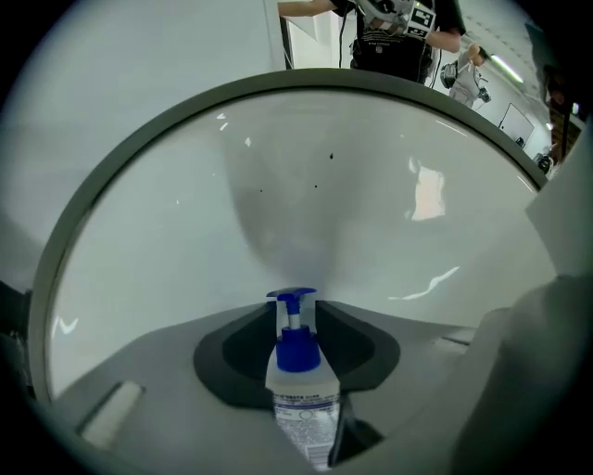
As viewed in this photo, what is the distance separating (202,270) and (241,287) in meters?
0.030

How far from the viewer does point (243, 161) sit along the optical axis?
8.1cm

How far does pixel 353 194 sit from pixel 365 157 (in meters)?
0.024

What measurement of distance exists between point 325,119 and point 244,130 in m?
0.050

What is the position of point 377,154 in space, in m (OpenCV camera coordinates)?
(0.049, -0.050, 0.072)

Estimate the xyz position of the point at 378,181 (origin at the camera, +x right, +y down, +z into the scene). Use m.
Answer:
(0.050, -0.034, 0.076)

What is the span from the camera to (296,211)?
89mm

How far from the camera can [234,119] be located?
6.8 cm

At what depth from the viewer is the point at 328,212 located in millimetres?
85

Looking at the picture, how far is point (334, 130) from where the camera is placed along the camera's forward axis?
2.78 inches

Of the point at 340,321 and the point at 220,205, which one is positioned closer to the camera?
the point at 340,321

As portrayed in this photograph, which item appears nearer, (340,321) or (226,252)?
(340,321)

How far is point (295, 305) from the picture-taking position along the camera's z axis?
0.094 m

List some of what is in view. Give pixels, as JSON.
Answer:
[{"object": "clear pump bottle", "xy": [302, 389]}, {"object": "basin wall", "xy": [138, 261]}]

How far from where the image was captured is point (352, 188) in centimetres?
8.0

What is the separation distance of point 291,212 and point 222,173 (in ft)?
0.181

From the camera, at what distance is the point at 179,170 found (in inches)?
2.64
